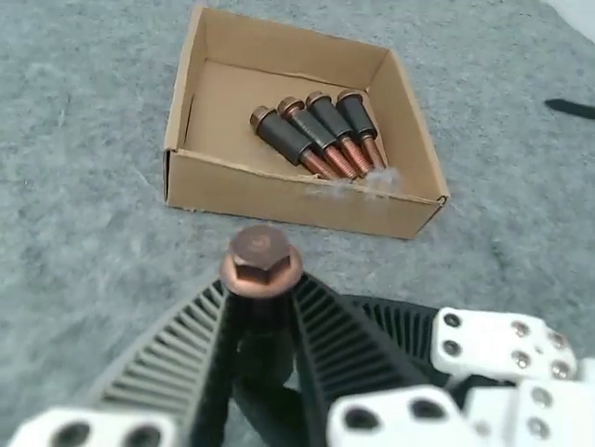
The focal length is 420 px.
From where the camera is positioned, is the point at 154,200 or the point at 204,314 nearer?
the point at 204,314

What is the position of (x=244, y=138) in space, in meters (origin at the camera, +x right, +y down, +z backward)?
(-0.038, -0.064, -0.301)

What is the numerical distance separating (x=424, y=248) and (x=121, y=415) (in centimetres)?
23.4

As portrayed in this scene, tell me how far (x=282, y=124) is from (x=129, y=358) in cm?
23.1

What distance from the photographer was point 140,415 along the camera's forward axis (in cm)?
7.2

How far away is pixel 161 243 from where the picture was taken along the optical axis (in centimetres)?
22.7

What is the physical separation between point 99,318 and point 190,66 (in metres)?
0.166

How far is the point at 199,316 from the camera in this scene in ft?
0.338

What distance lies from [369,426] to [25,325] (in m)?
0.177

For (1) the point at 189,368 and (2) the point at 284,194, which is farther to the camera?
(2) the point at 284,194

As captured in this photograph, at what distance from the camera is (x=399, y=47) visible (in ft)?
1.405

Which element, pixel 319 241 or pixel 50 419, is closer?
pixel 50 419

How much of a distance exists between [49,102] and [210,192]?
0.129 m

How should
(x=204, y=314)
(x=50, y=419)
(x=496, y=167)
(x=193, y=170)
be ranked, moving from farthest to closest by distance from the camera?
1. (x=496, y=167)
2. (x=193, y=170)
3. (x=204, y=314)
4. (x=50, y=419)

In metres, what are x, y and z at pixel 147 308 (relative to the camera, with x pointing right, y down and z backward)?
(-0.073, 0.040, -0.204)

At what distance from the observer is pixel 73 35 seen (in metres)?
0.313

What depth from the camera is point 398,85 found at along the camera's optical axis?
0.328 meters

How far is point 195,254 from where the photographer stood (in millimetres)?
227

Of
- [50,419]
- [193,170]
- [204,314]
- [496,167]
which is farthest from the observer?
[496,167]

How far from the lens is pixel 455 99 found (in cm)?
39.0

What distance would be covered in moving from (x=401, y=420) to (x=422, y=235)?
0.731 feet

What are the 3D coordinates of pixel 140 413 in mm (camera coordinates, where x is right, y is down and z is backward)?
(-27, 32, -73)

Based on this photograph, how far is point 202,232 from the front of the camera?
0.237 m
